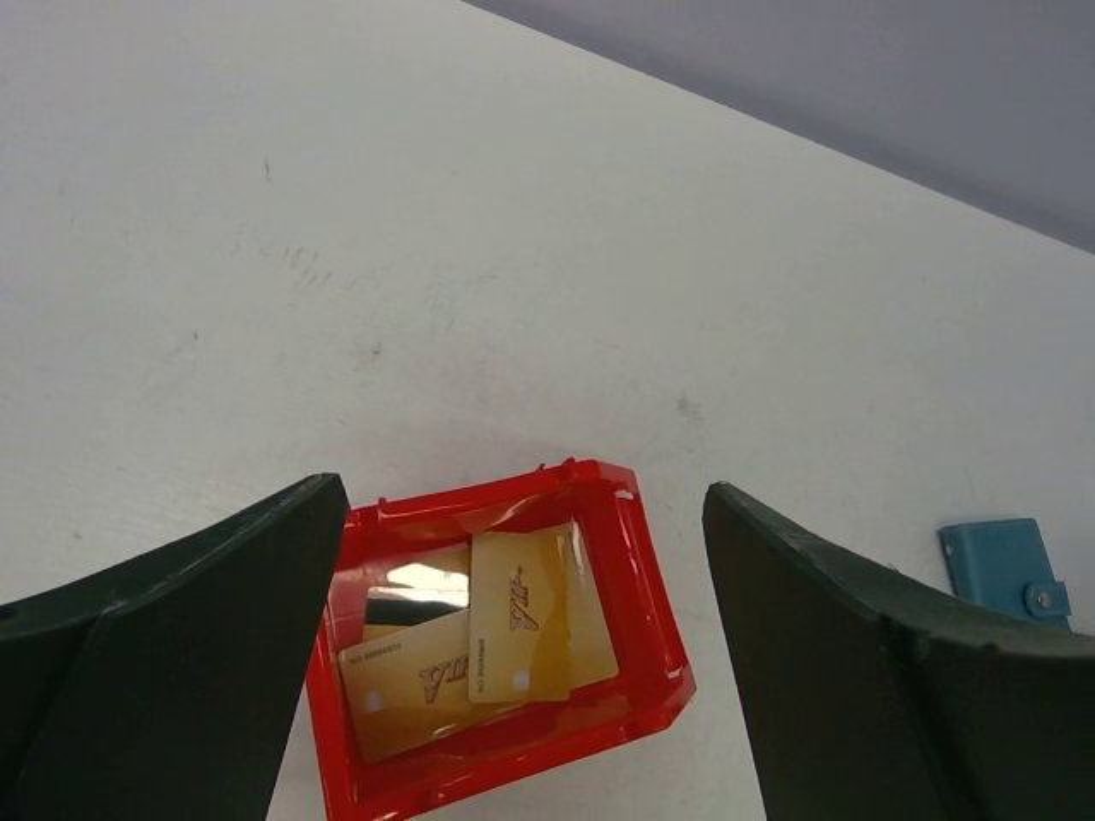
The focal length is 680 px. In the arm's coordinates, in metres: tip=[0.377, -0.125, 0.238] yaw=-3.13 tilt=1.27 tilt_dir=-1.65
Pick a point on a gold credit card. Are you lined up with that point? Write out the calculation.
Gold credit card: pixel (519, 645)
Spot straight below the gripper: (420, 597)
Error right in the picture ~ 0.051 m
Error up in the picture ~ -0.023 m
Picture right, in the arm's axes = (cos(yaw), sin(yaw)) = (cos(-3.13), sin(-3.13)) = (-1.000, -0.012)
Picture up, in the arm's axes = (-sin(yaw), cos(yaw)) = (0.012, -1.000)
Move = error right * picture right + error up * picture up = 0.051 * (-1.000, -0.012) + (-0.023) * (0.012, -1.000) = (-0.051, 0.022) m
Goal = tip + move = (0.377, -0.125) + (-0.051, 0.022) = (0.326, -0.103) m
Length of the move = sqrt((-0.051)**2 + 0.022**2) = 0.056 m
Lined up (within 0.02 m)? 0.056 >= 0.02, so no
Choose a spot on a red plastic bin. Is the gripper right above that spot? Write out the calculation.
Red plastic bin: pixel (633, 705)
Spot straight below the gripper: (420, 597)
Error right in the picture ~ 0.096 m
Error up in the picture ~ -0.050 m
Picture right, in the arm's axes = (cos(yaw), sin(yaw)) = (cos(-3.13), sin(-3.13)) = (-1.000, -0.012)
Picture up, in the arm's axes = (-sin(yaw), cos(yaw)) = (0.012, -1.000)
Move = error right * picture right + error up * picture up = 0.096 * (-1.000, -0.012) + (-0.050) * (0.012, -1.000) = (-0.097, 0.049) m
Goal = tip + move = (0.377, -0.125) + (-0.097, 0.049) = (0.280, -0.076) m
Length of the move = sqrt((-0.097)**2 + 0.049**2) = 0.109 m
Lined up (within 0.02 m)? 0.109 >= 0.02, so no
